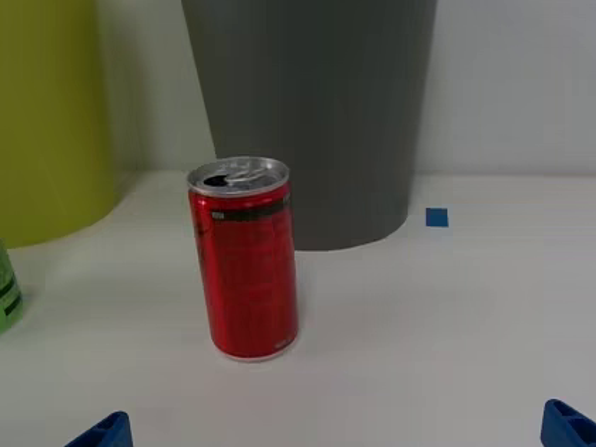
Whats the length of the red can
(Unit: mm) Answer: 114 mm
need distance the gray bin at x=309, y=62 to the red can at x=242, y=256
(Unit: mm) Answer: 150 mm
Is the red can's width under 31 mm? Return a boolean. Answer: False
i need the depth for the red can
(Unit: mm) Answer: 283 mm
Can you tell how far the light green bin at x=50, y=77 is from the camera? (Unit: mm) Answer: 404 mm
